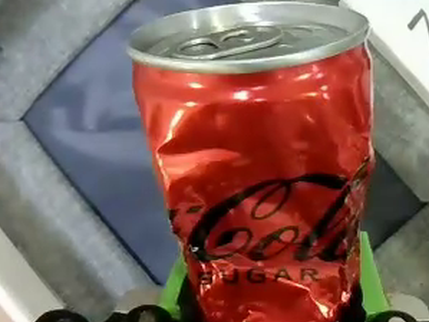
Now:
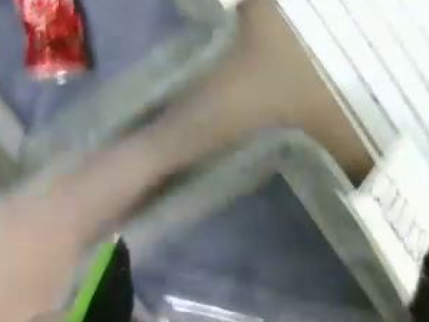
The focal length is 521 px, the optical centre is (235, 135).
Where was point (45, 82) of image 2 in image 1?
hidden
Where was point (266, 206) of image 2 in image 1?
out of view
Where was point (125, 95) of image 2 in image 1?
hidden
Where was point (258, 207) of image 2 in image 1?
out of view
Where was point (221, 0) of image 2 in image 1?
out of view
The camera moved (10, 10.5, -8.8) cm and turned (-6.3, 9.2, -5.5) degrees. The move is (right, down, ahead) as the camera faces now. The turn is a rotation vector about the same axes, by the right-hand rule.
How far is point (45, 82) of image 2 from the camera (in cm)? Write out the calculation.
In image 1: hidden, so can't triangulate
Depth by eye ≈ 40.7 cm
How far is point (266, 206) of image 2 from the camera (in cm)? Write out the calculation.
In image 1: out of view, so can't triangulate
Depth by eye ≈ 43.0 cm
